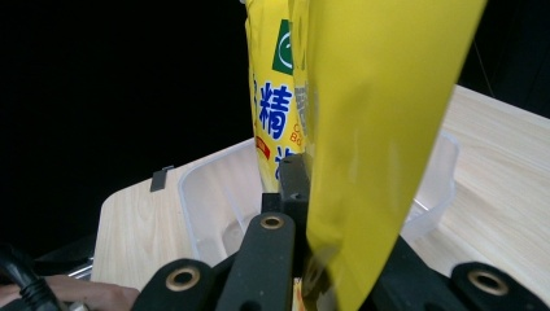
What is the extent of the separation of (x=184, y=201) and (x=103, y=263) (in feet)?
0.517

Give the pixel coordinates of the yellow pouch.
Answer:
(382, 122)

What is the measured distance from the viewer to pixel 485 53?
1148mm

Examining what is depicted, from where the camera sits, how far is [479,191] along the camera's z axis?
31.0 cm

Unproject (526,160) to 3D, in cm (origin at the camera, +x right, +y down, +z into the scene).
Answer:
(29.7, 0.5, 33.1)

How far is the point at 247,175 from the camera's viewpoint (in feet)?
1.057

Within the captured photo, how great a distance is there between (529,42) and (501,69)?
12.5 cm

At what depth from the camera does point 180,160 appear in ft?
3.130

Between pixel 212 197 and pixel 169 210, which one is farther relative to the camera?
pixel 169 210

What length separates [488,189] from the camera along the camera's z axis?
0.308 meters

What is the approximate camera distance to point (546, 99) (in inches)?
42.59

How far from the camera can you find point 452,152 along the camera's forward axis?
0.254 metres

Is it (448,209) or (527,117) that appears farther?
(527,117)

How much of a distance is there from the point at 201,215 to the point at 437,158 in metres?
0.247

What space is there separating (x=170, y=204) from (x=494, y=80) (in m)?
1.382

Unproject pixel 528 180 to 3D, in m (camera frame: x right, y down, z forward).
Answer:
(0.279, 0.028, 0.308)

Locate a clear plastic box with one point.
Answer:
(214, 207)

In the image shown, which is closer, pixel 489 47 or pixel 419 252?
pixel 419 252

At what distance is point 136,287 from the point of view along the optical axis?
30.0 cm
